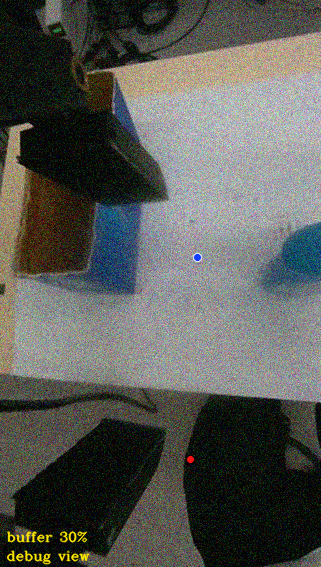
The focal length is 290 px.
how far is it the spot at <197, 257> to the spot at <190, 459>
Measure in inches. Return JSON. {"answer_in": 13.8}
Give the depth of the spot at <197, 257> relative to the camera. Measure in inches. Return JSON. {"answer_in": 17.7}
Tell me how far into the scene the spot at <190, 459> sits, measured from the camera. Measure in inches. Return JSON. {"answer_in": 19.8}
